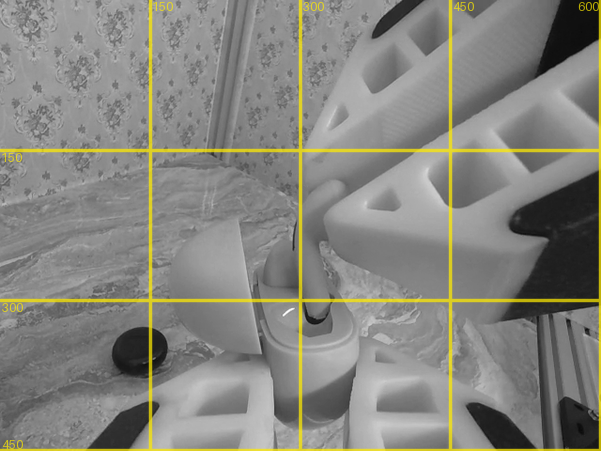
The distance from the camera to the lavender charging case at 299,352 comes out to 70 millimetres.
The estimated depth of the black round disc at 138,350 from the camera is 344 millimetres.
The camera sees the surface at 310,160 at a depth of 84 millimetres.
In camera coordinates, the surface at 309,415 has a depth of 76 millimetres.
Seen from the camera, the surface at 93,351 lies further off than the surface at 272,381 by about 281 millimetres.
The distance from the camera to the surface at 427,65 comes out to 74 millimetres.
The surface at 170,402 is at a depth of 62 millimetres.
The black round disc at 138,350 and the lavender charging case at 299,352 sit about 328 millimetres from each other.
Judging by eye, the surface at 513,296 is 65 millimetres from the camera.
